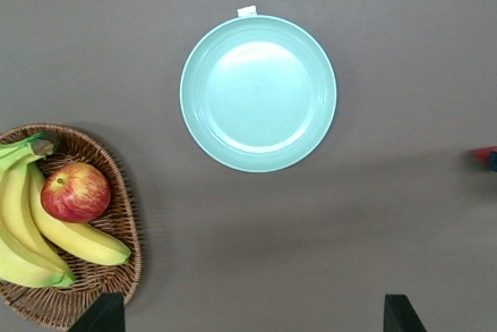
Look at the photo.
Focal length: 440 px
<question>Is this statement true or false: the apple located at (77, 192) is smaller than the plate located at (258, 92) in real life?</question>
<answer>True.</answer>
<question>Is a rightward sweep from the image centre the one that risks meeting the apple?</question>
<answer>No.</answer>
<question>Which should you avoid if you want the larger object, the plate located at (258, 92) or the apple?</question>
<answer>The apple.</answer>
